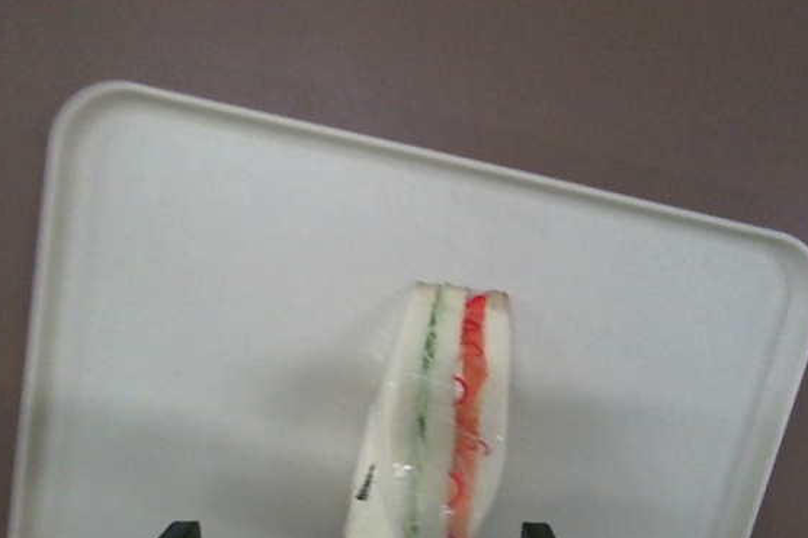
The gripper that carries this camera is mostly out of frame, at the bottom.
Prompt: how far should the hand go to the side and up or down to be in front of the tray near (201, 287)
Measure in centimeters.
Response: 8.8 centimetres left, then 6.5 centimetres up

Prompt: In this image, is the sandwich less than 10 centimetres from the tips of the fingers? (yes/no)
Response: yes

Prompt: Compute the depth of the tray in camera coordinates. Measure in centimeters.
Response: 27.4 centimetres

